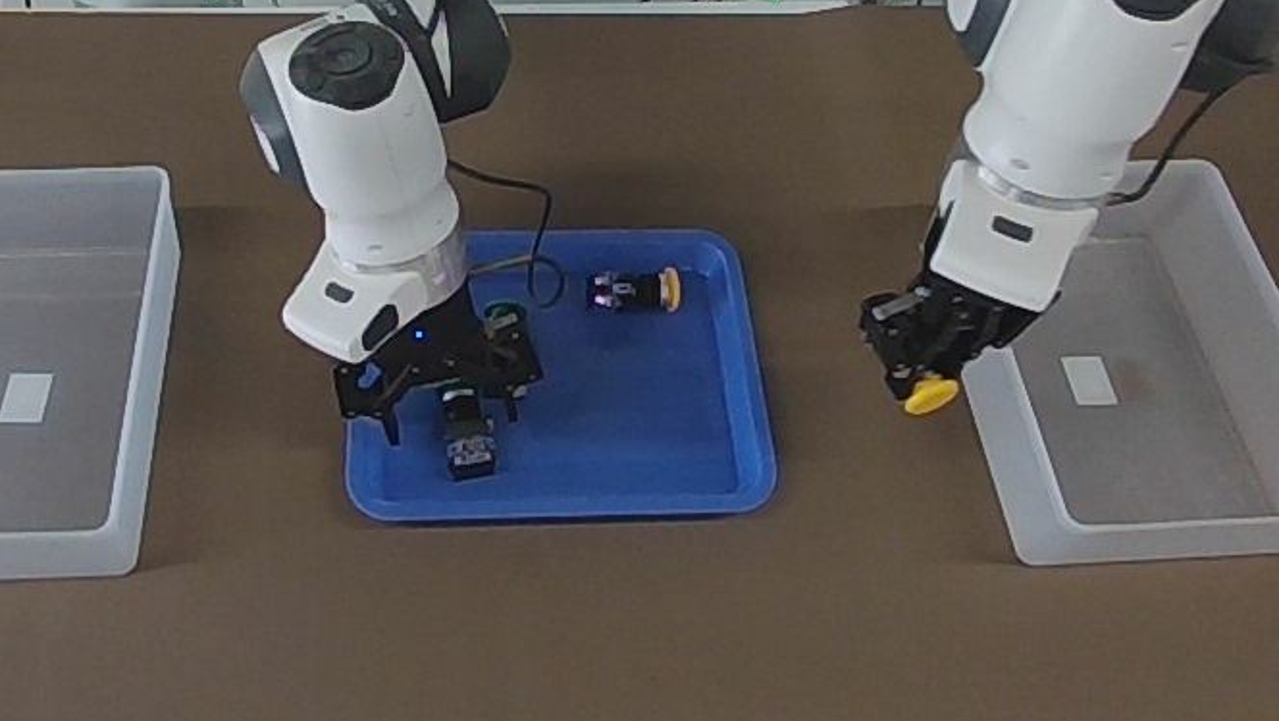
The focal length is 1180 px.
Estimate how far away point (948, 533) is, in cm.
91.9
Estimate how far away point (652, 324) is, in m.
1.02
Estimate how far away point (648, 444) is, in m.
0.95
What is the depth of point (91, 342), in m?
1.00
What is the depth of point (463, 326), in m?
0.81
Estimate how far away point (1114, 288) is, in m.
1.05
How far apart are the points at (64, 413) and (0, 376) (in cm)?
6.8
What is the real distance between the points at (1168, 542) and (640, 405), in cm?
41.6
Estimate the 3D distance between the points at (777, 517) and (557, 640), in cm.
19.9
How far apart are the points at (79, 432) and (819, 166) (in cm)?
70.5
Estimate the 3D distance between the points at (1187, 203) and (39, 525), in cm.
99.3
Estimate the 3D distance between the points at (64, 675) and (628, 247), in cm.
56.0
